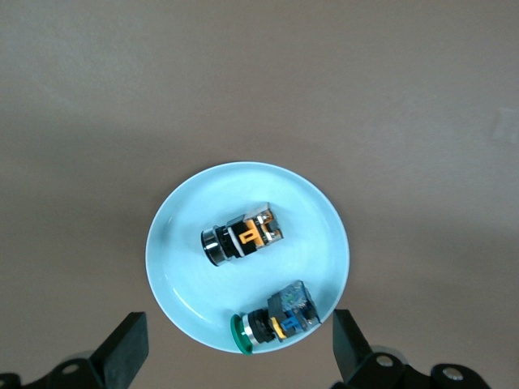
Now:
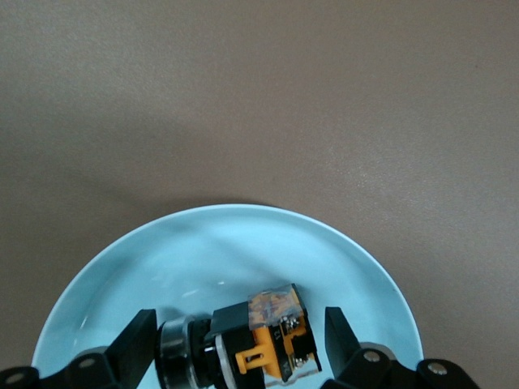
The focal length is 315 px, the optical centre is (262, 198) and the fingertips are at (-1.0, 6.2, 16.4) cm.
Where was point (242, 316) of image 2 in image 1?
[240, 218]
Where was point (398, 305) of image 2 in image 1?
[326, 205]
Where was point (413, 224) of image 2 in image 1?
[333, 158]
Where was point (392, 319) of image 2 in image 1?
[325, 213]
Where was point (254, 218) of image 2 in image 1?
[242, 169]
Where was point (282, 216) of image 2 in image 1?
[255, 166]
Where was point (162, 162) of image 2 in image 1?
[186, 149]
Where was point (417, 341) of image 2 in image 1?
[340, 224]
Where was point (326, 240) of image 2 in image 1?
[281, 175]
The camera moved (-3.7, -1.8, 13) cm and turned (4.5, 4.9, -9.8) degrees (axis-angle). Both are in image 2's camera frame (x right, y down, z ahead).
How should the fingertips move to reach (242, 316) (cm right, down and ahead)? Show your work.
Match in image 1: (240, 218)
Lens distortion: small
With the camera's turn undone = (240, 218) rotated by (-4.5, -4.9, 9.8) degrees = (207, 237)
Parallax in y = 237 − 316 = -79 px
Pixels from centre = 237 − 198 = 39 px
Depth = (focal length × move down − pixels from centre × move ahead) ÷ parallax = (315 × (-1.8) − 39 × 13) ÷ (-79) = (-567 − 507) ÷ (-79) = -1074 ÷ (-79) = 13.6 cm
Right of the camera = (x − centre x) × depth ÷ focal length = (242 − 262) × 13.6 ÷ 315 = -0.9 cm
Down from the camera = (y − centre y) × depth ÷ focal length = (316 − 198) × 13.6 ÷ 315 = 5.1 cm
From the fingertips = (right, down, depth) − fingertips = (-0.9, 5.1, 13.6) − (-1.0, 6.2, 16.4) = (0.1, -1.1, -2.8) cm
Between the fingers? maybe
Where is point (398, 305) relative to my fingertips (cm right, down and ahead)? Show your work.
Match in image 1: (326, 205)
Lens distortion: small
With the camera's turn undone = (326, 205) rotated by (-4.5, -4.9, 9.8) degrees = (295, 238)
Parallax in x = 295 − 398 = -103 px
Pixels from centre = 295 − 262 = 33 px
Depth = (focal length × move right − pixels from centre × move ahead) ÷ parallax = (315 × (-3.7) − 33 × 13) ÷ (-103) = (-1165.5 − 429) ÷ (-103) = -1594.5 ÷ (-103) = 15.5 cm
Right of the camera ≈ 6.8 cm
Down from the camera ≈ 5.4 cm
From the fingertips = (right, down, depth) − fingertips = (6.8, 5.4, 15.5) − (-1.0, 6.2, 16.4) = (7.8, -0.8, -0.9) cm
Between the fingers? no
